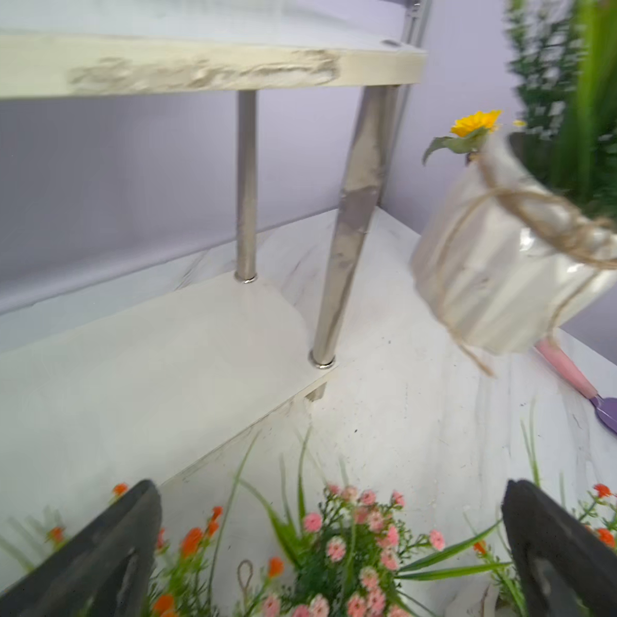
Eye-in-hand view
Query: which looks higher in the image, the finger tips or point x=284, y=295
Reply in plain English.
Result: Point x=284, y=295 is higher in the image.
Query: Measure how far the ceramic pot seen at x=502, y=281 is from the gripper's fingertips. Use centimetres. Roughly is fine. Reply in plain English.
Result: It's 12 cm.
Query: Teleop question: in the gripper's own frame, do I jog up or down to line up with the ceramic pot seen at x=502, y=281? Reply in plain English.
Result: You'd move up.
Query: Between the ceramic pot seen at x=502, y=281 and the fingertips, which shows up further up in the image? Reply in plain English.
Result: In the image, the ceramic pot seen at x=502, y=281 appears further up.
